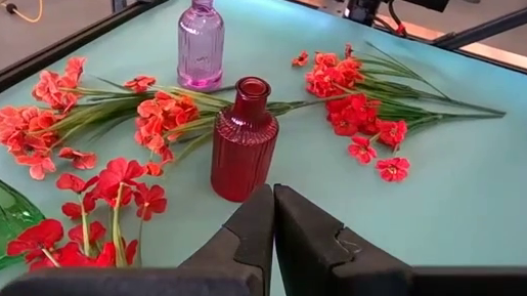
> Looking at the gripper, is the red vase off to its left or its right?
left
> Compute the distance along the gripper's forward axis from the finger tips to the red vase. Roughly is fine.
18 centimetres
